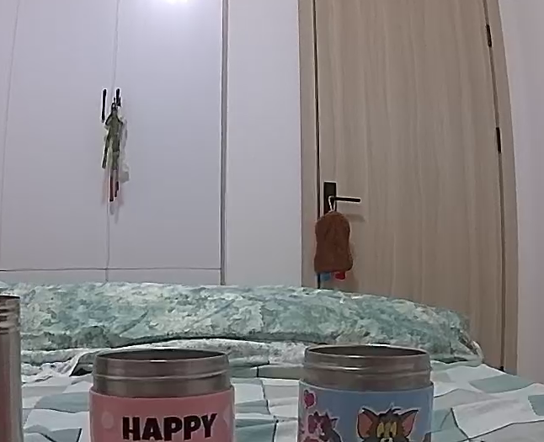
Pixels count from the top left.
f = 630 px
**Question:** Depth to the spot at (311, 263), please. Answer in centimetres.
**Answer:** approximately 244 cm

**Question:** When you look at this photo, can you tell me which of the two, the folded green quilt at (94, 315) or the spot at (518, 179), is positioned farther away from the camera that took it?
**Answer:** the spot at (518, 179)

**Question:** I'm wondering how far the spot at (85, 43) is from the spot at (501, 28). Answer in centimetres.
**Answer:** approximately 182 cm

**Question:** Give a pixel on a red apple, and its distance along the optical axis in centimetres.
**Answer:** This photo doesn't show any red apple.

